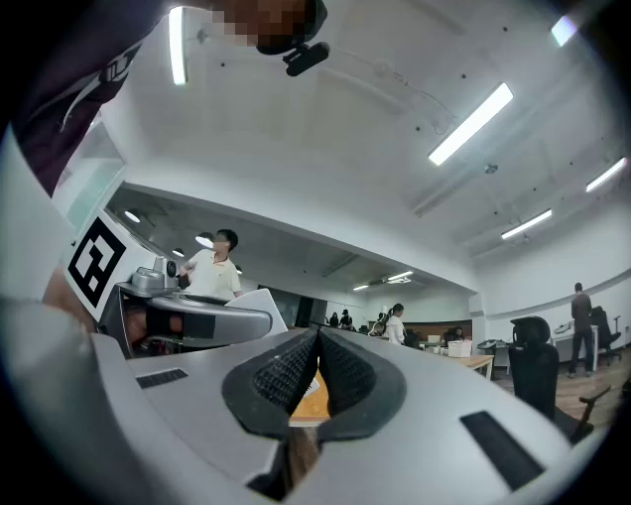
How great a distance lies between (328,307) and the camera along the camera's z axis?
6634 mm

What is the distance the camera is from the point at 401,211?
291.4 cm

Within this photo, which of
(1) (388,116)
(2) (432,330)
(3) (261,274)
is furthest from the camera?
(3) (261,274)

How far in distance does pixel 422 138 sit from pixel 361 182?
141.4 cm

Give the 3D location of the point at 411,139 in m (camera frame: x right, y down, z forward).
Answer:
(1.665, -1.968, 1.952)

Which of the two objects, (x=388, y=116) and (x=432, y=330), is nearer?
(x=388, y=116)

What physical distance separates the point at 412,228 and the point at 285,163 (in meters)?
2.85

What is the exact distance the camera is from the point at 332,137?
2283 mm

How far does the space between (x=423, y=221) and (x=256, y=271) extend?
6.18 metres

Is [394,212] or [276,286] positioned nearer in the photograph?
[394,212]

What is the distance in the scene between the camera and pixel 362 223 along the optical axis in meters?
2.44

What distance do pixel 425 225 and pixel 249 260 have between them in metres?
6.41

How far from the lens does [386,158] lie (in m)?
2.40

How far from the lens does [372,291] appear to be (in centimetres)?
760.0

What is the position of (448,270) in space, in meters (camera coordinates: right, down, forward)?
(3.138, 0.436, 2.817)

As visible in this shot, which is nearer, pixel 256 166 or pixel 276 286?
pixel 256 166

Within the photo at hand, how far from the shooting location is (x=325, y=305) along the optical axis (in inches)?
265.52

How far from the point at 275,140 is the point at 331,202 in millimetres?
1768

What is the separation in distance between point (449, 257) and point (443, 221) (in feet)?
2.99

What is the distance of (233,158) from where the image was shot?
2118 mm

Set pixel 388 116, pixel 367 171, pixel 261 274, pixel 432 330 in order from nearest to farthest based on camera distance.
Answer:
pixel 388 116 → pixel 367 171 → pixel 432 330 → pixel 261 274

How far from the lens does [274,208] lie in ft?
6.69

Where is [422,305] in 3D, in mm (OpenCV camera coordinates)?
(4142, 2069, 4934)
